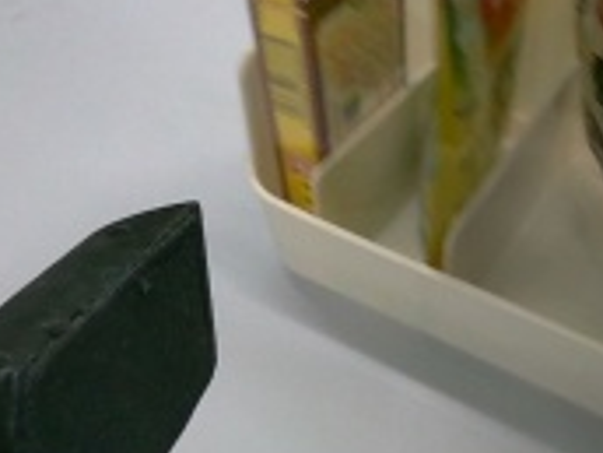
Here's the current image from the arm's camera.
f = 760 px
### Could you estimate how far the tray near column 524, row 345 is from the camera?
The depth is 24.5 centimeters.

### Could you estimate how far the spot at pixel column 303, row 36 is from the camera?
The depth is 24.2 centimeters.

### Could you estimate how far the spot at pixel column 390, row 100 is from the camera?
The depth is 29.7 centimeters.

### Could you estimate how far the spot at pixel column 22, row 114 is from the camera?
The depth is 41.3 centimeters.

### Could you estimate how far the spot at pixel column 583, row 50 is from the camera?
The depth is 26.1 centimeters.

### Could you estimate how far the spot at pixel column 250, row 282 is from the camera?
The depth is 32.1 centimeters.

